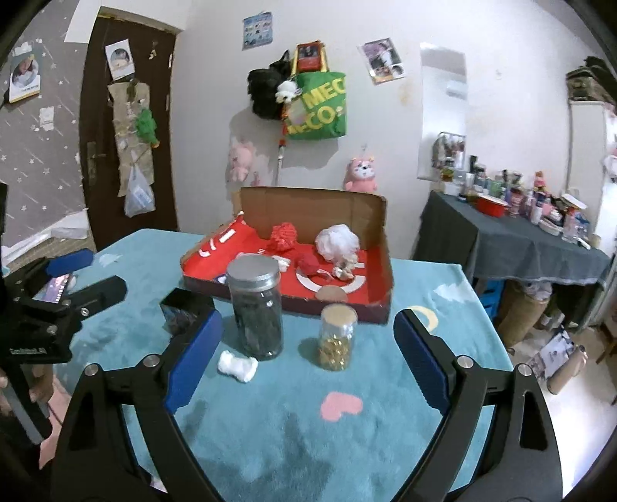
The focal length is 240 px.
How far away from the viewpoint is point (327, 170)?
136.0 centimetres

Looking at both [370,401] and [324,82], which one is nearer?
[370,401]

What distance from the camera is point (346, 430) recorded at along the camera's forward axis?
0.187 metres

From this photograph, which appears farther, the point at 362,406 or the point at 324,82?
the point at 324,82

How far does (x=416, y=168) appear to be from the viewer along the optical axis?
1227 mm

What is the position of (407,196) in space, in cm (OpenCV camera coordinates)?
(60.0, -29.5, 130.6)

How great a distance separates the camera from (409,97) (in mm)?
1063

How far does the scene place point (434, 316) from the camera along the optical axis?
1.137 ft

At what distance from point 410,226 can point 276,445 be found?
4.639ft

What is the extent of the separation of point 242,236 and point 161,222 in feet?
4.567

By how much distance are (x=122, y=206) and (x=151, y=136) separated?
49.5 centimetres

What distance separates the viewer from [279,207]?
1.869 feet

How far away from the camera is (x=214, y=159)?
1.492 m

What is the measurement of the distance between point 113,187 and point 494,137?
7.699ft

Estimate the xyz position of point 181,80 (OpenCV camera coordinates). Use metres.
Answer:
(-0.932, -1.243, 1.277)

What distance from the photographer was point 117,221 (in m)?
1.143

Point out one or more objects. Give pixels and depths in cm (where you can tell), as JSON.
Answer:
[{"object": "teal tabletop", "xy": [347, 443], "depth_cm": 17.2}, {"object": "white wad", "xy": [237, 365], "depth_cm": 24.6}, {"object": "white puff", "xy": [337, 240], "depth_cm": 48.6}, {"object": "small jar", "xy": [337, 336], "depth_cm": 23.9}, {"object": "tall jar", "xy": [254, 307], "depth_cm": 23.7}, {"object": "box", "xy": [382, 277]}]

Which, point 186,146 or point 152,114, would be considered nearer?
point 152,114
